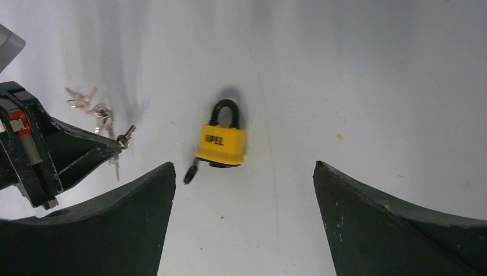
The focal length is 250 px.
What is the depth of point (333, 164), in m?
0.221
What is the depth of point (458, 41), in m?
0.176
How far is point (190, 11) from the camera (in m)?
0.271
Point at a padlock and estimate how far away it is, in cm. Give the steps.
Pixel: (222, 140)
Opposite edges: (199, 138), (243, 154)
Size in the image = √((243 − 199)² + (154 − 138)²) = 47 px
Actual size ≈ 4.7 cm
Distance from the camera = focal length × actual size ÷ size in the image = 250 × 4.7 ÷ 47 = 25.0 cm
